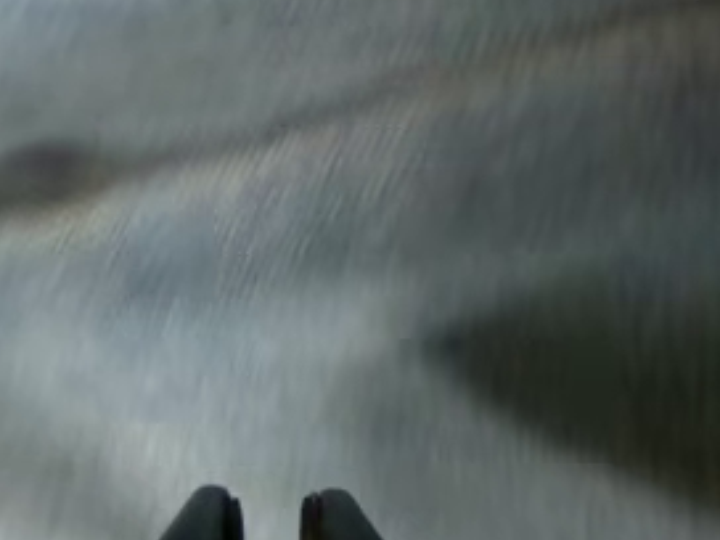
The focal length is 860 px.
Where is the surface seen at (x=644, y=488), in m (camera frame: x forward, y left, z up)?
(0.107, -0.033, -0.026)

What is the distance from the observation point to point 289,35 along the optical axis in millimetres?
116

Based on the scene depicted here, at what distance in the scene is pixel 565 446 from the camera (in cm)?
11.0

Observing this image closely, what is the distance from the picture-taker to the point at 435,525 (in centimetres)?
11.9

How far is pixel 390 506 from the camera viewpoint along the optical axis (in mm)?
122

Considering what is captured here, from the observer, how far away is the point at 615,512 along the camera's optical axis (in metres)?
0.109

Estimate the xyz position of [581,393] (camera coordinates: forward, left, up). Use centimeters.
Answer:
(10.8, -2.6, -1.5)

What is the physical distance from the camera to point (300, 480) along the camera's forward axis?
0.414 ft

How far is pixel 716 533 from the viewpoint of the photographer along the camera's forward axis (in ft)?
0.343

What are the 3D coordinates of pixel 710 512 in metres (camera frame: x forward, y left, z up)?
(0.104, -0.040, -0.027)

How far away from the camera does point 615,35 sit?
0.313 feet

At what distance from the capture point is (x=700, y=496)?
0.104 m
